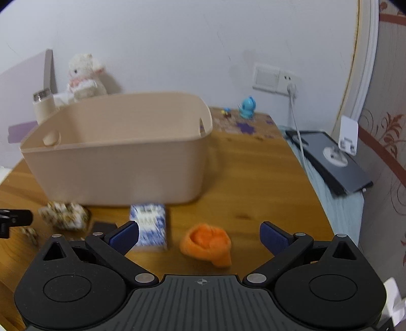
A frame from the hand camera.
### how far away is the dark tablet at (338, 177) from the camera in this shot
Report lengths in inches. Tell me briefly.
In camera coordinates, the dark tablet at (338, 177) has a depth of 18 in.

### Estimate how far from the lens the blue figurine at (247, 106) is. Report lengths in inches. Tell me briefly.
The blue figurine at (247, 106) has a depth from the camera of 22 in.

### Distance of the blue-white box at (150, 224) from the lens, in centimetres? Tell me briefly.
In camera coordinates, the blue-white box at (150, 224) has a depth of 23 cm.

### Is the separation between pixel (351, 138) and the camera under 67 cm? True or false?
True.

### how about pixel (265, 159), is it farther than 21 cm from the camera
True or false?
True.

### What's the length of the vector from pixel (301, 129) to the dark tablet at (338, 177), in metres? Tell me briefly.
The straight-line distance between pixel (301, 129) and the dark tablet at (338, 177) is 0.30 m.

